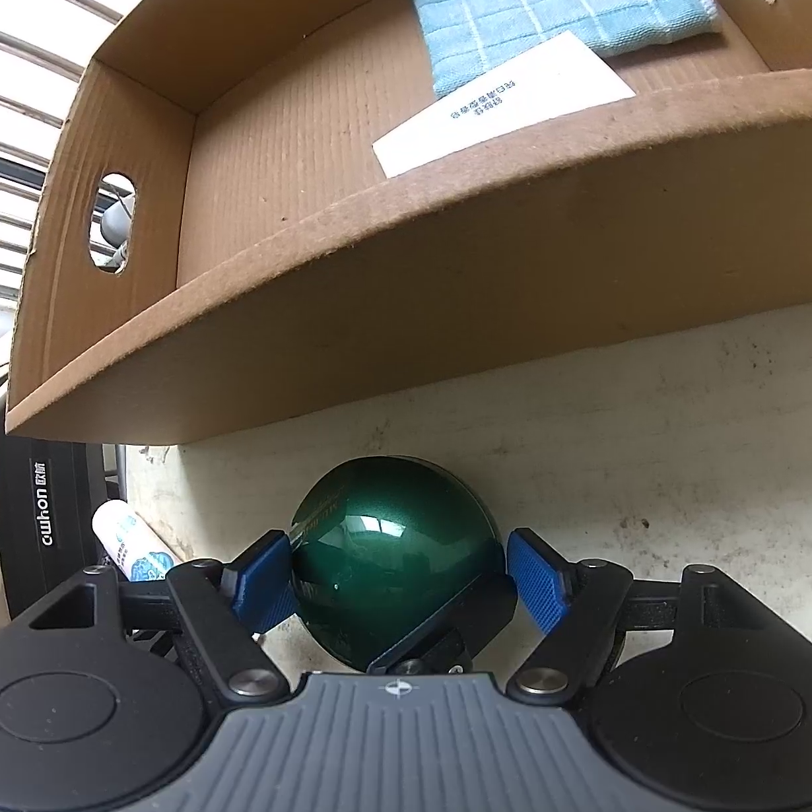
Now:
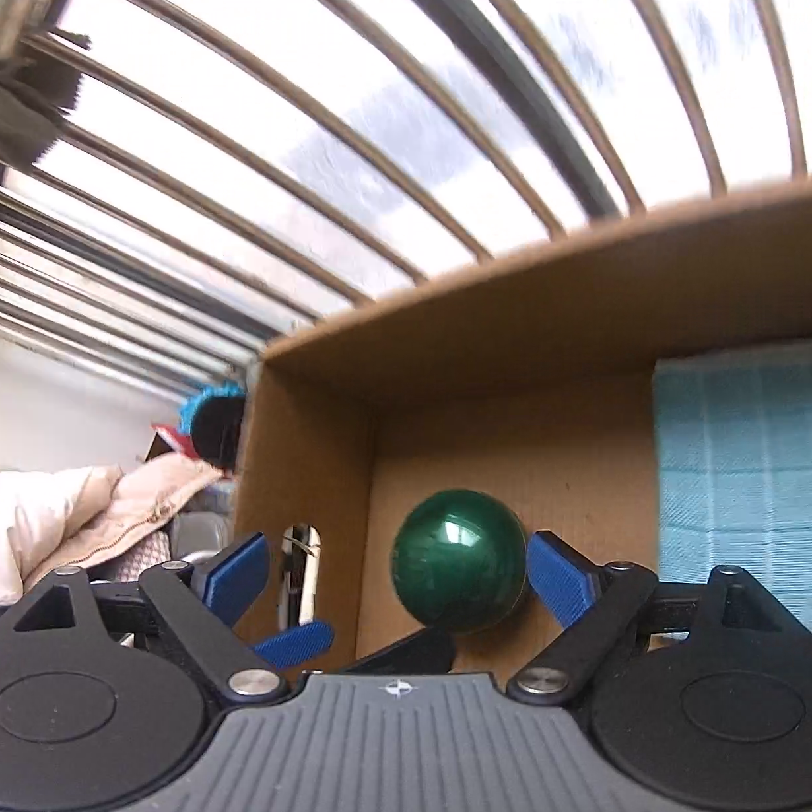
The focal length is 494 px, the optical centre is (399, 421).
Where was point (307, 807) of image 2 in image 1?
on the gripper
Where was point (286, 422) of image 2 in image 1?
[117, 113]
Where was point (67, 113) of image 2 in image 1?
out of view
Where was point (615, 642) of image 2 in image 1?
on the gripper
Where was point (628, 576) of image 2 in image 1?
on the gripper
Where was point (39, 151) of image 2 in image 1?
out of view
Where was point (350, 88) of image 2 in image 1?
out of view
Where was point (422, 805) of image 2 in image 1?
on the gripper
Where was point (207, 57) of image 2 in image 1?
out of view
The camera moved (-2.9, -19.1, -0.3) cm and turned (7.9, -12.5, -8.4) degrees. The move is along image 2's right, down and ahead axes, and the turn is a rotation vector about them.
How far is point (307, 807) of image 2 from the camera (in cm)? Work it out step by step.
Same point in image 1: it moves with the camera, so can't triangulate
Depth ≈ 3.6 cm
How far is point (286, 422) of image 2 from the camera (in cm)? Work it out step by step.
Same point in image 1: (117, 113)
Lens distortion: too large to triangulate
Depth ≈ 30.7 cm
